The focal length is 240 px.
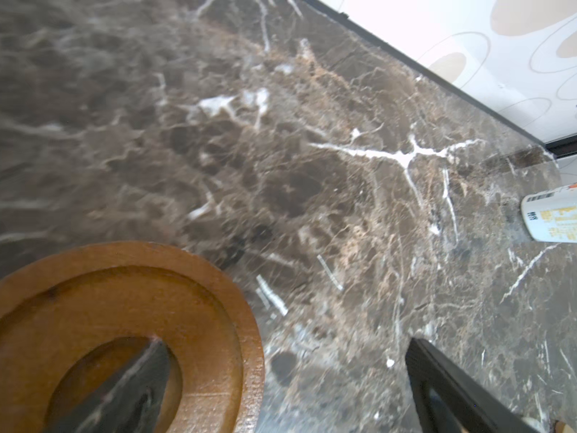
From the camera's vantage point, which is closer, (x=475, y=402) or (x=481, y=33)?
(x=475, y=402)

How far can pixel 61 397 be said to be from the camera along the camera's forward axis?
0.078m

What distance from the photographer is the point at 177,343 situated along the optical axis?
93 millimetres

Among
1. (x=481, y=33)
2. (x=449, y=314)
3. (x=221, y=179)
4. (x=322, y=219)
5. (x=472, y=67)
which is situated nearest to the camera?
(x=221, y=179)

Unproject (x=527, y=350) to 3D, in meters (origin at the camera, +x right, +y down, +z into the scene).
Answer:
(0.282, 0.148, 0.287)

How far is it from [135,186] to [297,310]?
0.100 meters

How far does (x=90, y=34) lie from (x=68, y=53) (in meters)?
0.013

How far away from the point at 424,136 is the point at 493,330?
0.654 feet

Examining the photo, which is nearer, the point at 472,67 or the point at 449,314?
the point at 449,314

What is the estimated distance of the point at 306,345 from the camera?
13.7cm

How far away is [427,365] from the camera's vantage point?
0.083 metres

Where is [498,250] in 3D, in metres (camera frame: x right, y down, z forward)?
(0.246, 0.037, 0.285)

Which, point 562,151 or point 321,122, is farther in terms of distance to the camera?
point 562,151

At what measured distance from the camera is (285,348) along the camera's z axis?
130 mm

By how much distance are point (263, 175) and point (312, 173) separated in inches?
1.40

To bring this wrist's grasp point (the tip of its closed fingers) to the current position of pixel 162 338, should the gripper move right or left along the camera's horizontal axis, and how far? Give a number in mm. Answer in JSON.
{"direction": "left", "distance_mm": 47}

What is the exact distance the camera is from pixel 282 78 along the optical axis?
0.155 m

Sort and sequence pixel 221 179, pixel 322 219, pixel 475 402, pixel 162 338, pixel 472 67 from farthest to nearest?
pixel 472 67
pixel 322 219
pixel 221 179
pixel 162 338
pixel 475 402

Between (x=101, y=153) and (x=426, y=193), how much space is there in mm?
238

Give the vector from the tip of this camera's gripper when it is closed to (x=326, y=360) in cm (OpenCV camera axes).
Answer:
(2.2, 2.8, 4.7)

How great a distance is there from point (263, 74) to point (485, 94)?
380 mm

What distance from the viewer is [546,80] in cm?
34.1

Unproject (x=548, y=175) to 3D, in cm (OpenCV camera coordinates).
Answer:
(45.9, -6.7, 43.1)

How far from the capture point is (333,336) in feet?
0.483

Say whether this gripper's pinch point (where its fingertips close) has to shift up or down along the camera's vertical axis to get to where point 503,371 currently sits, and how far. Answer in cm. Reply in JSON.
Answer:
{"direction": "down", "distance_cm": 9.9}

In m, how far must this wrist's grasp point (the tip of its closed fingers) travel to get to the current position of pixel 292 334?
0.040

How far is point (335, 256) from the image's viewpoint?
6.17 inches
